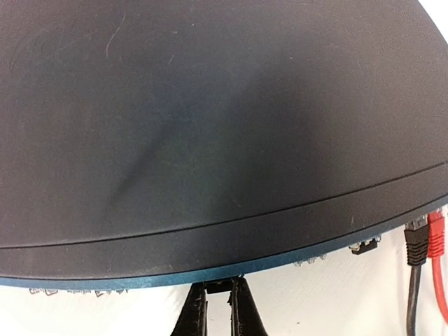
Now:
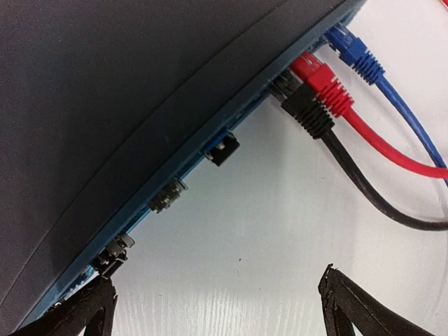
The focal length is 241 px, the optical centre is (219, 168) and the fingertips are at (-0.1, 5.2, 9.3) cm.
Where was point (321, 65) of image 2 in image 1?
[441, 217]
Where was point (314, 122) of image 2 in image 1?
[418, 255]
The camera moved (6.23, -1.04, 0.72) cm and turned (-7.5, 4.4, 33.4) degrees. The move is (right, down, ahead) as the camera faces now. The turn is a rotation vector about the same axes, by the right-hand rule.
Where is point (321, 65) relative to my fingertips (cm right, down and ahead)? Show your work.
Same point in image 1: (441, 217)
Lens distortion: too large to triangulate
Depth ≈ 9.0 cm
Right of the camera ≈ 4.4 cm
Down from the camera ≈ -4.4 cm
From the fingertips = (right, down, depth) - fingertips = (4.4, -4.4, 9.0) - (-0.1, 5.2, 9.3) = (4.5, -9.6, -0.3) cm
Between the fingers? no
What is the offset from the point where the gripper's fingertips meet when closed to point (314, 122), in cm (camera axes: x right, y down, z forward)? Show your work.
Same point in image 1: (418, 255)
Lens distortion: too large to triangulate
Depth ≈ 9.2 cm
Right of the camera ≈ 3.9 cm
Down from the camera ≈ -1.9 cm
From the fingertips = (right, down, depth) - fingertips = (3.9, -1.9, 9.2) - (-0.1, 5.2, 9.3) = (4.0, -7.1, -0.1) cm
Between the fingers? no
